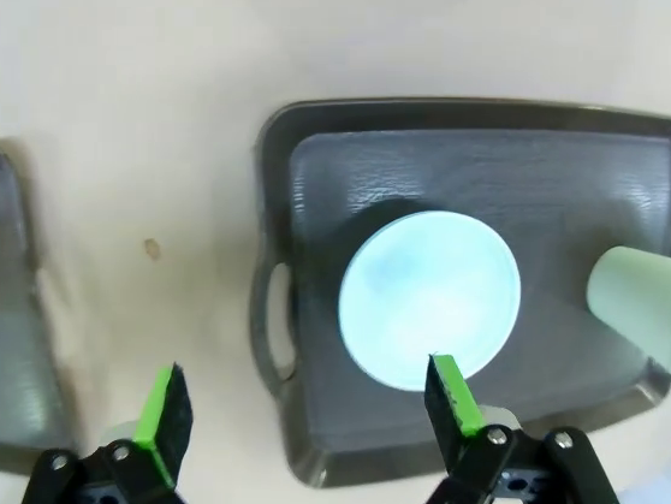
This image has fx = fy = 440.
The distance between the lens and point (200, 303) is 30.0cm.
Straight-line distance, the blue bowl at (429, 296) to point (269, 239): 10.5cm.
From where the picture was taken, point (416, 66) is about 28.0cm away.
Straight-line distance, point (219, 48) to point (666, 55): 39.2cm.
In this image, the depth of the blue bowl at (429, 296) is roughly 25.6cm.
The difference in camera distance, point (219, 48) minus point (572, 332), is -7.3cm.
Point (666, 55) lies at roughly 29.4cm from the camera.
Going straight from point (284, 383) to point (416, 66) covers 23.8cm.
